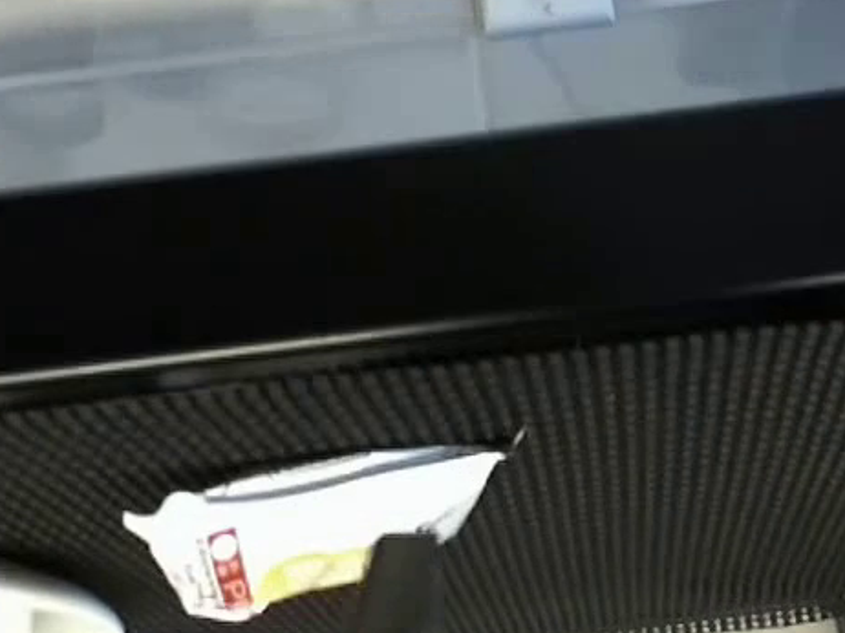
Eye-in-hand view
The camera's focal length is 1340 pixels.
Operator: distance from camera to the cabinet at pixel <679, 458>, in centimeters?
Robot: About 37.1 centimeters.
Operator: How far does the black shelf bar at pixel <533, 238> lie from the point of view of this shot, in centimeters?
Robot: About 28.9 centimeters.
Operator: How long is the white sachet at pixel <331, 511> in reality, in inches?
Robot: About 3.2 inches.
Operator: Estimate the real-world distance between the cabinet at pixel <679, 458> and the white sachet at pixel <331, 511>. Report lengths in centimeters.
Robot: About 9.9 centimeters.
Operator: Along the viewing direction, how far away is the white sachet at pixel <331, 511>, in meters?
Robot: About 0.332 meters.
